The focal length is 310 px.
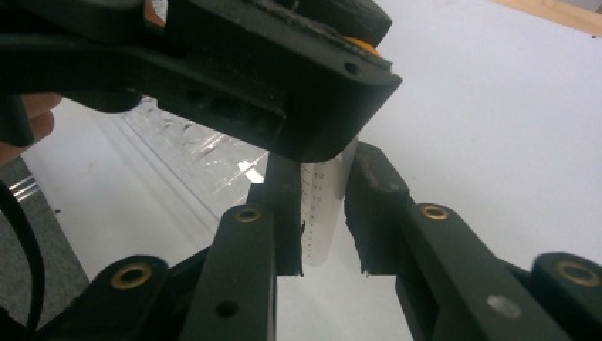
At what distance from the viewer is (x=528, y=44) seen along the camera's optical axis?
32.4 centimetres

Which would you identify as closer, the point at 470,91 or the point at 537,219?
the point at 537,219

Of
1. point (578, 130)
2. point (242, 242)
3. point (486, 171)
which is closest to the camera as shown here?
point (242, 242)

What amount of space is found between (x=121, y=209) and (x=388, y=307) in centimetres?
19.5

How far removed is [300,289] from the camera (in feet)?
0.622

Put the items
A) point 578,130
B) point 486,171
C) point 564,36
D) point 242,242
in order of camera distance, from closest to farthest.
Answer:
1. point 242,242
2. point 486,171
3. point 578,130
4. point 564,36

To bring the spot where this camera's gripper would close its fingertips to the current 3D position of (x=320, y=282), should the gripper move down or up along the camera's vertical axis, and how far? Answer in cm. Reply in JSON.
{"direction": "down", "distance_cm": 6.3}

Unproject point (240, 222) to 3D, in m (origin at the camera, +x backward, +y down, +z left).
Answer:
(-0.068, 0.012, 0.013)

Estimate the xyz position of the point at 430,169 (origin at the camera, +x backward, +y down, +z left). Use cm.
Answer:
(-23.7, 0.0, -10.0)

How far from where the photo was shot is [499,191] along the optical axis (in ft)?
0.735

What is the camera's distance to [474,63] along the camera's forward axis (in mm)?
309

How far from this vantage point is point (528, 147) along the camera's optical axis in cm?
24.6

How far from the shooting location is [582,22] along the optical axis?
0.373 m

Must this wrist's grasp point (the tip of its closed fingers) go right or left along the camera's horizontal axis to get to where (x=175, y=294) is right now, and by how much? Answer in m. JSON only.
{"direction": "left", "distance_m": 0.034}

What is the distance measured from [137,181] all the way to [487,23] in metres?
0.397

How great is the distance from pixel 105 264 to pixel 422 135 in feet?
0.828

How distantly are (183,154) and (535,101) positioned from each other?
12.26 inches

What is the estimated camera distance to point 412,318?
0.232 feet

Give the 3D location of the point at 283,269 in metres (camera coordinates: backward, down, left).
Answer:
(-0.078, 0.025, 0.004)

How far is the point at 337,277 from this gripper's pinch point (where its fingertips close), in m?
0.102

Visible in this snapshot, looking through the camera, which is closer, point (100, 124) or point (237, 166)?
point (237, 166)

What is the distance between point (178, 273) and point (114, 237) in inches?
7.07

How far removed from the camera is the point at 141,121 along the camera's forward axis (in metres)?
0.274

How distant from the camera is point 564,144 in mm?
247

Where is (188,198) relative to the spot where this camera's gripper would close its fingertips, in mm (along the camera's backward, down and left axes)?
(-116, 14, 92)

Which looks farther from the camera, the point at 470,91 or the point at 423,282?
the point at 470,91

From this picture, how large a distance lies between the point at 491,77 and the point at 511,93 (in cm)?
2.5
